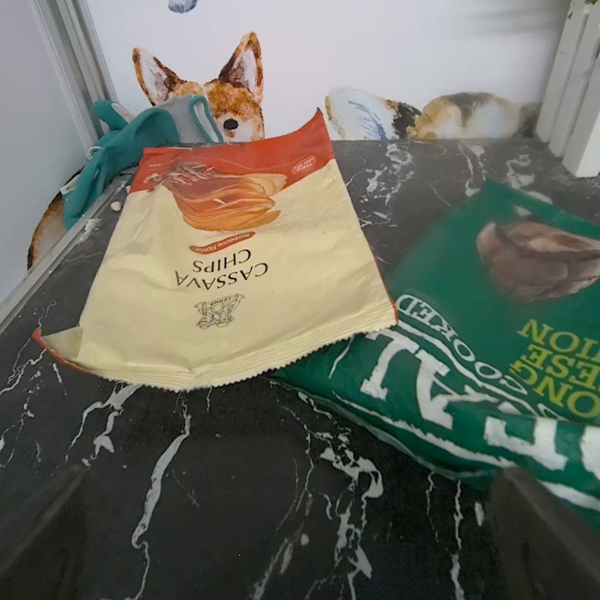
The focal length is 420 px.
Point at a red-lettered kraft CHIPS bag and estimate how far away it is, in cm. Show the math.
Pixel: (237, 276)
Edge pixels: (86, 304), (352, 208)
Span in the image = sqrt((352 - 86)**2 + (304 - 208)**2) = 283 px
True span ~ 18.4 cm
Distance from the camera = focal length * true span / span in the image = 420 * 18.4 / 283 = 27.3 cm
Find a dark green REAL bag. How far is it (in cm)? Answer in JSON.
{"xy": [574, 357], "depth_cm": 19.1}
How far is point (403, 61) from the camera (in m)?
0.427
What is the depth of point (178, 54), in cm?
45.1
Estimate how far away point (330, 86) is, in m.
0.451
